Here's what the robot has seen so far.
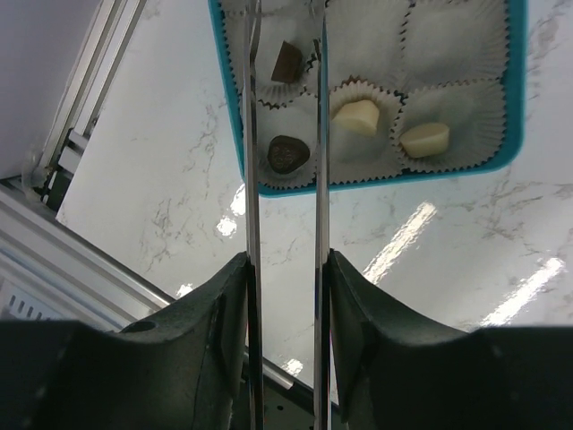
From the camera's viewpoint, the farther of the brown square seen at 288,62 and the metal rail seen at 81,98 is the metal rail.
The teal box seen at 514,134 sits 8.8 in from the camera.
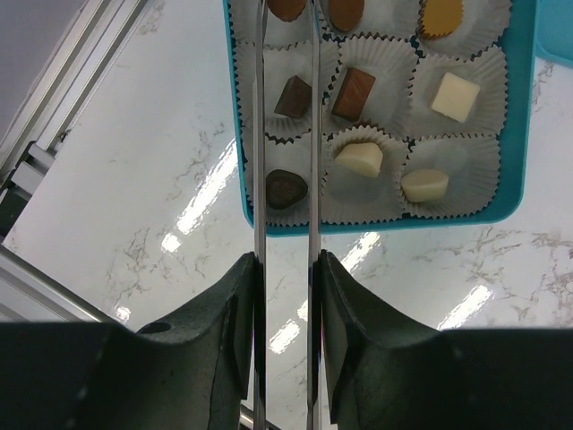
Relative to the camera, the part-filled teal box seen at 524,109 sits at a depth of 8.6 in.
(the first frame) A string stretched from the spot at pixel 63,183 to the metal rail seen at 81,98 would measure 3.4 in.
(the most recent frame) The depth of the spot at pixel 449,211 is 10.1 in.
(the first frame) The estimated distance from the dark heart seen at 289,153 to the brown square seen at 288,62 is 2.6 in.
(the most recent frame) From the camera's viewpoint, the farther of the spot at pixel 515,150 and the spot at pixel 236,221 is the spot at pixel 236,221.
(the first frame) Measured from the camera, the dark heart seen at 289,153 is 10.8 in away.
